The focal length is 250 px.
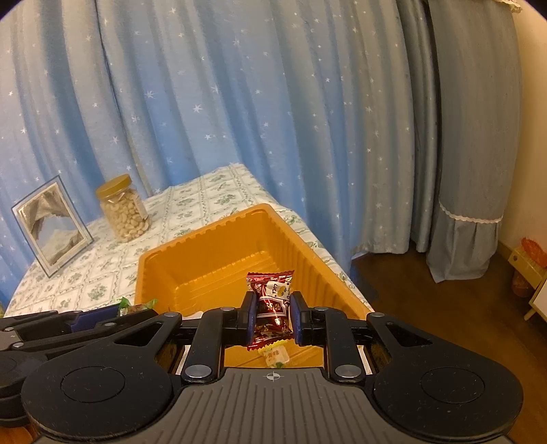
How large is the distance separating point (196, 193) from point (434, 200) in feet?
3.58

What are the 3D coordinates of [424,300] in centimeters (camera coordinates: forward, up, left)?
(105.2, -30.8, -73.3)

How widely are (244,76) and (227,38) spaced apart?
0.16 m

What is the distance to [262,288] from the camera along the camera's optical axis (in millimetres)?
142

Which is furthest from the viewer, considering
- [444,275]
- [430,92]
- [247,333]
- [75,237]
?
[444,275]

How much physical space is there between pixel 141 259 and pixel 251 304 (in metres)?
0.29

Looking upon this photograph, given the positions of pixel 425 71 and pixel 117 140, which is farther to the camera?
pixel 425 71

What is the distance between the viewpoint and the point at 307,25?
62.4 centimetres

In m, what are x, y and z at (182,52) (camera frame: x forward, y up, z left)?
(0.598, 0.563, 0.276)

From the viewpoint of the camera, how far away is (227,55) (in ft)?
2.24

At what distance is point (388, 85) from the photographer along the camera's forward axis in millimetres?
856

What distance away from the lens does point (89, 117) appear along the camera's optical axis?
0.57 metres

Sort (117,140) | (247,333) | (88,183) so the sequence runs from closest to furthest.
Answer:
(247,333)
(117,140)
(88,183)

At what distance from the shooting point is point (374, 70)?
32.86 inches

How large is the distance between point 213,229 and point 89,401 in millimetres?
336

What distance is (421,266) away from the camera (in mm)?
1217

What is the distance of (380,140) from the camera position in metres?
1.01

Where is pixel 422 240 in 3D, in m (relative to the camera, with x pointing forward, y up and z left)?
(1.205, -0.020, -0.803)

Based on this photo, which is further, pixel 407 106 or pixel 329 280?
pixel 407 106

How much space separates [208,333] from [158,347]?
0.056 feet

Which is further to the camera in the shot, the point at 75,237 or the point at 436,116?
the point at 436,116

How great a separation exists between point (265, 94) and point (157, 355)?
0.90 meters

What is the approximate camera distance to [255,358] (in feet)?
0.81
